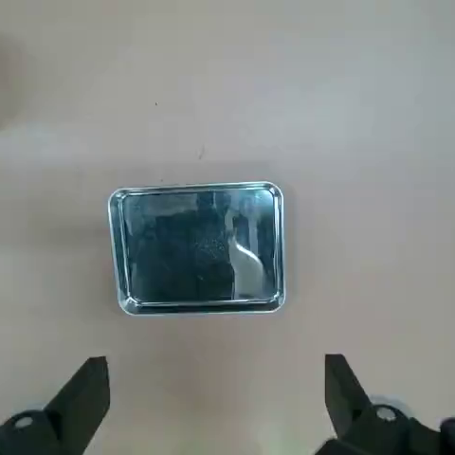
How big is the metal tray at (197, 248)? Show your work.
Actual span ≈ 26.8 cm
Edges: (113, 250), (282, 246)
Apparent span = √((282 - 113)² + (250 - 246)²) = 169 px
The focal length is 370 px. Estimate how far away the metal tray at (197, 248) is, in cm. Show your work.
Depth = focal length × actual span / apparent span = 370 × 26.8 / 169 = 58.7 cm
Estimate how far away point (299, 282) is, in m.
0.585
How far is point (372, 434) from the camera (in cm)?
8.8
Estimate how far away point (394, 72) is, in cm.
52.3
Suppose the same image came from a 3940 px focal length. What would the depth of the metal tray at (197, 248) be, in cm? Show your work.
Depth = focal length × actual span / apparent span = 3940 × 26.8 / 169 = 624.8 cm
